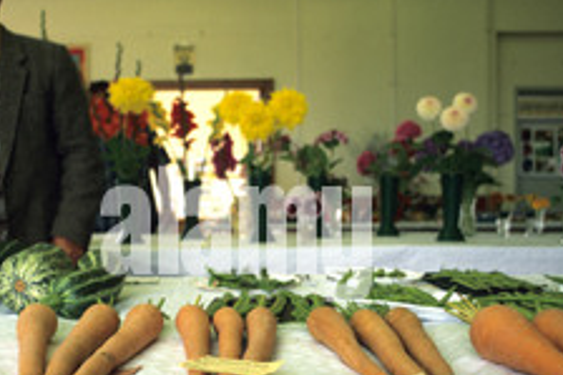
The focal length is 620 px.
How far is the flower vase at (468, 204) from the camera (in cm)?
312.9
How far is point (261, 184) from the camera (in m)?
2.807
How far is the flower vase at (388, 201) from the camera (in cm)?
312.4
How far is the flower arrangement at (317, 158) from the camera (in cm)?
302.0
